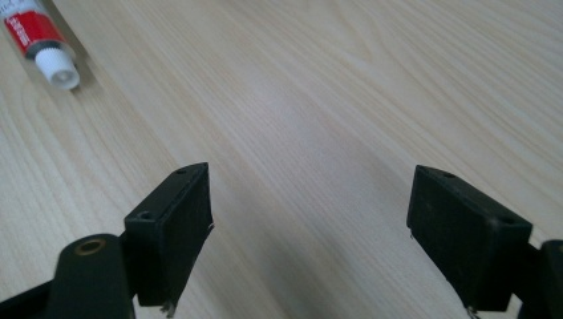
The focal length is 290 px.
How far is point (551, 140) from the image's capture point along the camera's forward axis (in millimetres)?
171

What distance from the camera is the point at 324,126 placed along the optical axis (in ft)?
0.530

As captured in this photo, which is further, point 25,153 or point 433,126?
point 433,126

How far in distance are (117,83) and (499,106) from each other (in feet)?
0.749

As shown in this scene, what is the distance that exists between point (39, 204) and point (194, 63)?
0.106 meters

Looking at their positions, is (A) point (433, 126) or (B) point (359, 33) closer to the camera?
(A) point (433, 126)

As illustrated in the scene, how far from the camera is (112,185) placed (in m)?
0.140

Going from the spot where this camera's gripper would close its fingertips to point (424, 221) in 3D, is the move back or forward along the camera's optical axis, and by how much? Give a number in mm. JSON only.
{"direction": "back", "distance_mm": 22}

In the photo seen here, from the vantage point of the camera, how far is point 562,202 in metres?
0.156

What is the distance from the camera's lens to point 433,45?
7.54 inches

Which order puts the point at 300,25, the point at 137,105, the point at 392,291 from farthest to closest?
1. the point at 300,25
2. the point at 137,105
3. the point at 392,291

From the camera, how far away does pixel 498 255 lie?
6.5 cm

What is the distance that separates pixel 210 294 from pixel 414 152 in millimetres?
128

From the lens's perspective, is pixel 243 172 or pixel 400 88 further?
pixel 400 88

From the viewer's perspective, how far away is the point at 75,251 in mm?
61

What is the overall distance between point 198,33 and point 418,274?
18.2 cm

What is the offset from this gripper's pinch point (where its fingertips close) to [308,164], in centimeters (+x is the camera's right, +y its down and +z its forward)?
(0.6, -0.4, 4.0)

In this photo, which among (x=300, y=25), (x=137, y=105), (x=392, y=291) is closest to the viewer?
(x=392, y=291)

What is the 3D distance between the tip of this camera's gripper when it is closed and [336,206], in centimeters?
4.1

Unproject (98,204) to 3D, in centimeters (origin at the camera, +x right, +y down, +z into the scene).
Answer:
(-8.6, 2.1, 13.6)

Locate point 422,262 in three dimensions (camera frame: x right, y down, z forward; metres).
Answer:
(0.068, 0.050, 0.138)

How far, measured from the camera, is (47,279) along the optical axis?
122 mm

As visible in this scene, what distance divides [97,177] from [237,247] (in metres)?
0.077

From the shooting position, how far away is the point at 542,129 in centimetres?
17.3

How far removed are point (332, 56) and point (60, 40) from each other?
150mm

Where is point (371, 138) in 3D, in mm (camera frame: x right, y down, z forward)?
(50, -11, 161)

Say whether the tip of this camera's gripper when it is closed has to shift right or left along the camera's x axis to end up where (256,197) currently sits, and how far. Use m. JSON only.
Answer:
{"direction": "left", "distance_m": 0.021}
